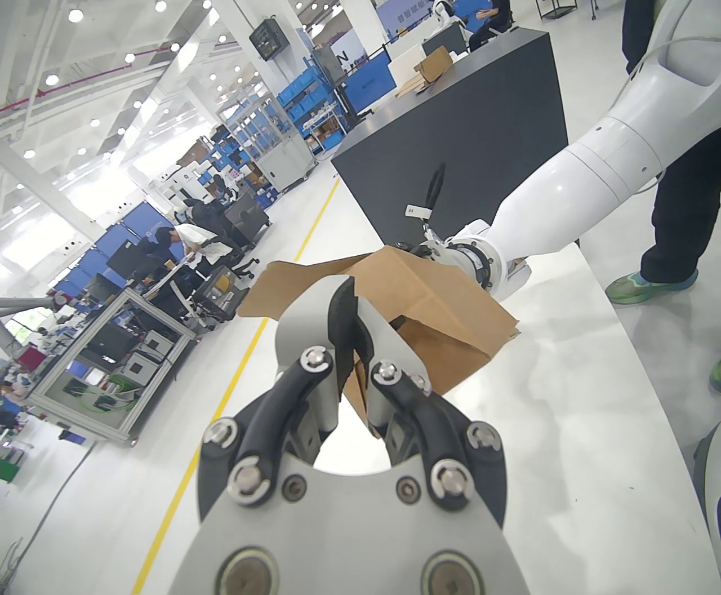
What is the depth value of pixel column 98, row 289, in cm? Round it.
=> 285
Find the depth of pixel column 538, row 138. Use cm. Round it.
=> 80
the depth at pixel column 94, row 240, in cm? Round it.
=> 466
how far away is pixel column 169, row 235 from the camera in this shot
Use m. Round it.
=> 2.95
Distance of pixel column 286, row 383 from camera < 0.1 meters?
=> Yes
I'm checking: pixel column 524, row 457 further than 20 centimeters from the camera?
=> Yes
